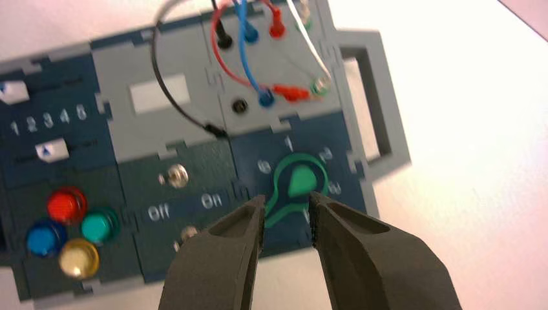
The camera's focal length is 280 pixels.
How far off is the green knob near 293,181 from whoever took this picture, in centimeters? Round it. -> 21 cm, roughly.
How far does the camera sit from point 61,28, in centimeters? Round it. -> Approximately 33 cm.
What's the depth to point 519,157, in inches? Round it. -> Close to 13 in.
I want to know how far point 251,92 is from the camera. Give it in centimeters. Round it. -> 23 cm or so.
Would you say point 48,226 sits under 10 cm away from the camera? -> no
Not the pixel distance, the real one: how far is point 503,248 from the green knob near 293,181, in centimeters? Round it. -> It comes to 29 cm.
